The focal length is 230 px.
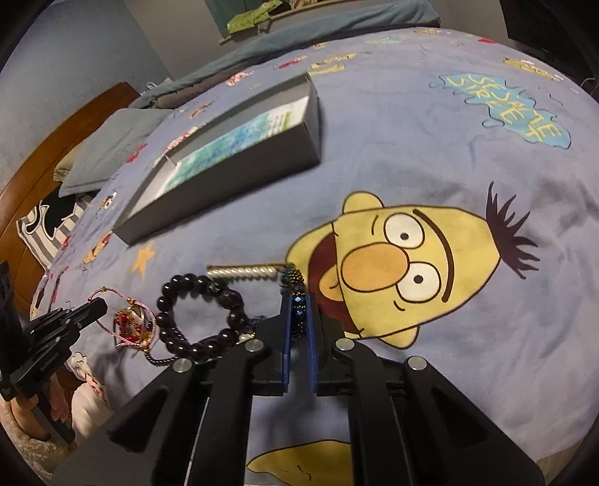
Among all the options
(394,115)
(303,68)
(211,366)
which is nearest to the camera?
(211,366)

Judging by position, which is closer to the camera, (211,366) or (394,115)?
(211,366)

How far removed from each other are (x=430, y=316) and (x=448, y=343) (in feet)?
0.057

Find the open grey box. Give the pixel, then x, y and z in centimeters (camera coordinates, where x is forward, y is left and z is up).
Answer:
[239, 164], at (16.1, 4.3, 6.0)

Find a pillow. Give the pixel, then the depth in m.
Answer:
(108, 149), 0.720 m

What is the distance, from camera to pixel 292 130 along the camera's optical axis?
13.8 centimetres

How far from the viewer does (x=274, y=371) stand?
67 millimetres

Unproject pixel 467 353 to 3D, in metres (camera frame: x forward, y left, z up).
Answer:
(0.079, -0.083, -0.052)

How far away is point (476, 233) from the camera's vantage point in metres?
0.099

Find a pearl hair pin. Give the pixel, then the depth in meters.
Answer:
(242, 270), 0.149 meters

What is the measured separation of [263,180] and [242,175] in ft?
0.055

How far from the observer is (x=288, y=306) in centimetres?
10.6

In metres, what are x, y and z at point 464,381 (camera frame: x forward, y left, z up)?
(0.073, -0.079, -0.065)

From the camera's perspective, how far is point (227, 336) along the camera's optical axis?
0.136 metres

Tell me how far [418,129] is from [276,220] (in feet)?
0.440

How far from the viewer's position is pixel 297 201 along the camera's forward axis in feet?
0.490

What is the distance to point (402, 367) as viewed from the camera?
63 mm

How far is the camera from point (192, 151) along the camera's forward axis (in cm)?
34.9

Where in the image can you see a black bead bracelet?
(198, 318)

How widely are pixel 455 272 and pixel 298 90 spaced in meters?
0.293

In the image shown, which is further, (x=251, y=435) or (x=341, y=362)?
(x=251, y=435)
